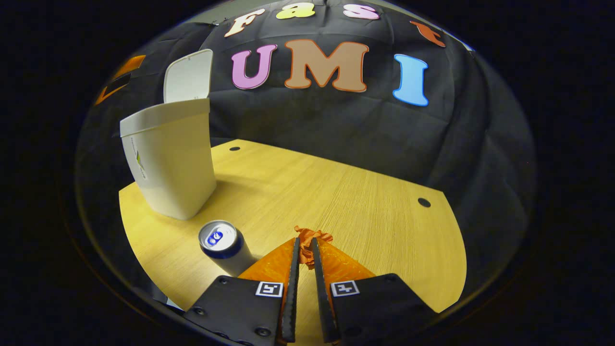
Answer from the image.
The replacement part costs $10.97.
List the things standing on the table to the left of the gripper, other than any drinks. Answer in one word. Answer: Bin
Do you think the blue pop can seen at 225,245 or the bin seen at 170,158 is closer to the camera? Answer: the blue pop can
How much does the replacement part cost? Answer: The replacement part costs $10.97.
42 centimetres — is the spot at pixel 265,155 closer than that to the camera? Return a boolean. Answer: false
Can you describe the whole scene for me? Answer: A gripper with two orange and black jaws reaches over a light wooden surface, with a crumpled orange item near its tips. A drink and a pale container with its lid raised are off to the left. Colourful letters are fixed to the dark cloth backdrop behind.
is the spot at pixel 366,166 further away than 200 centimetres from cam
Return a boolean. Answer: false
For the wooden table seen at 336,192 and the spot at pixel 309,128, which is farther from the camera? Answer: the spot at pixel 309,128
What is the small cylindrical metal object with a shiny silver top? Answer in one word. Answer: Can
